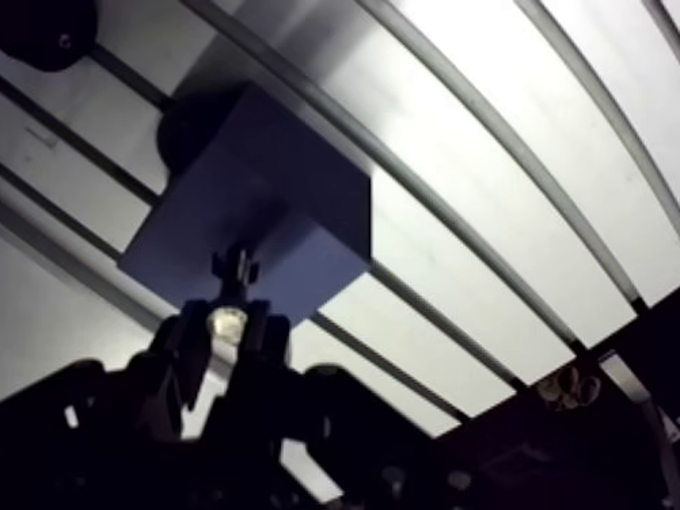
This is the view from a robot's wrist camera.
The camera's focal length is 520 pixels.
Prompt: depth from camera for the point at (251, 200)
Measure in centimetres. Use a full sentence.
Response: Along the camera's viewing axis, the point at (251, 200) is 18.2 cm out.

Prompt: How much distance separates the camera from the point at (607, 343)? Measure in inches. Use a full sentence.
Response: The point at (607, 343) has a depth from the camera of 64.5 in.

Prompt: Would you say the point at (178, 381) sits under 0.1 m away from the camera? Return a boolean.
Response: False

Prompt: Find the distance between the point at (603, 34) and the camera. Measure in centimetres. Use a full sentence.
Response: The point at (603, 34) appears at a camera distance of 19.9 cm.

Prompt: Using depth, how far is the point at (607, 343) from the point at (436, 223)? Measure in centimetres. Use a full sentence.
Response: The estimated distance from the point at (436, 223) to the point at (607, 343) is 167.0 cm.

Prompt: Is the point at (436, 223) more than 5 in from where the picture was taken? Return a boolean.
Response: True

